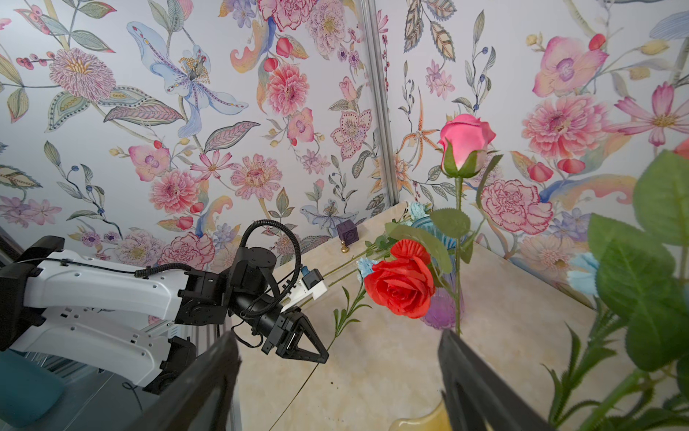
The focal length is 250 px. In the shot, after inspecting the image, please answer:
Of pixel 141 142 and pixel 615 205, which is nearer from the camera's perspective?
pixel 615 205

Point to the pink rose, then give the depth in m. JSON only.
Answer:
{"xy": [466, 140], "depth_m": 0.247}

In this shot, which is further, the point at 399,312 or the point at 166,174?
the point at 166,174

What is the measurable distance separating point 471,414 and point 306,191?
2.633 ft

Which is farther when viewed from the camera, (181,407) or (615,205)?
(615,205)

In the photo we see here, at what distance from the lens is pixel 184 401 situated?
0.222 feet

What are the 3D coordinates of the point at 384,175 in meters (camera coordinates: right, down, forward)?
(0.156, -0.149, 0.977)

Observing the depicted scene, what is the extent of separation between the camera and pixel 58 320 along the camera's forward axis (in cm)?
31.6

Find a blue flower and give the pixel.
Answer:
(365, 266)

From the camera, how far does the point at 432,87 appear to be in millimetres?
648

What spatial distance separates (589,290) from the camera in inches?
7.99

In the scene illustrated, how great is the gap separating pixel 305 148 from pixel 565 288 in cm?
74.5

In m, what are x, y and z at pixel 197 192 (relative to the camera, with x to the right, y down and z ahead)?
(-0.420, -0.061, 0.684)

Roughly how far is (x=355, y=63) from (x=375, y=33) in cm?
9.8

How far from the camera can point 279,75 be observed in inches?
26.71

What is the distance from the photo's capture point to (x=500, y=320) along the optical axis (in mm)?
541

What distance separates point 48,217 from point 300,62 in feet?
2.355

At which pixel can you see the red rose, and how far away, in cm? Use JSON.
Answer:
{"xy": [399, 287], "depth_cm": 29.3}

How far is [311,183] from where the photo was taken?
33.47 inches

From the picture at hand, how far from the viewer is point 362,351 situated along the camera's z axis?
21.88 inches
